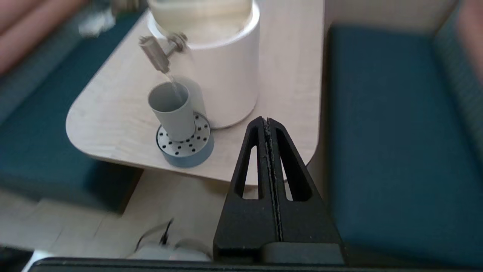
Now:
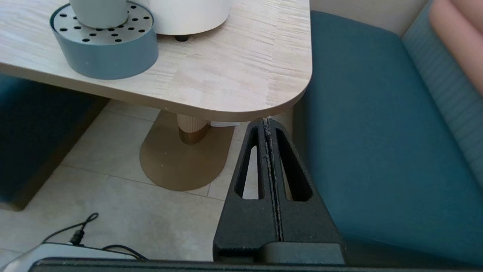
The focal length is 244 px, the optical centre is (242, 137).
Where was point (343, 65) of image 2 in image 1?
[365, 83]
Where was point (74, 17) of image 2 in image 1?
[167, 134]
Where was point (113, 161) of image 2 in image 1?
[177, 175]
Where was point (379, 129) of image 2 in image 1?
[396, 148]
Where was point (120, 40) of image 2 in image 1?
[194, 149]
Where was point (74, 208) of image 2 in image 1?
[155, 214]
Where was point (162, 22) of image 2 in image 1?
[214, 121]
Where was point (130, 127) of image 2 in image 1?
hidden
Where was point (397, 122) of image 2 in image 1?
[414, 139]
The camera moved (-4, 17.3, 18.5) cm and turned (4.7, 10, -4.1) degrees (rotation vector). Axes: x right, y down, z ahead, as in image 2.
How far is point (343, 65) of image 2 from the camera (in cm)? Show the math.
Same point in image 1: (365, 83)
Lens distortion: small
Without the rotation = (365, 83) rotated by (-4.7, -10, 4.1) degrees = (317, 113)
Disparity in y = 113 - 65 = 48 px
Pixels from centre = 113 - 137 = -24 px
Depth = (focal length * move down - pixels from centre * move ahead) / disparity = (244 * 17.3 - (-24) * 18.5) / 48 = (4221.2 - (-444)) / 48 = 4665.2 / 48 = 97.2 cm
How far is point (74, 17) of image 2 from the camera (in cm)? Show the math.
Same point in image 1: (167, 134)
Lens distortion: small
Without the rotation = (167, 134) rotated by (-4.7, -10, 4.1) degrees = (117, 147)
Disparity in y = 147 - 17 = 130 px
Pixels from centre = 147 - 137 = 10 px
Depth = (focal length * move down - pixels from centre * move ahead) / disparity = (244 * 17.3 - 10 * 18.5) / 130 = (4221.2 - 185) / 130 = 4036.2 / 130 = 31.0 cm
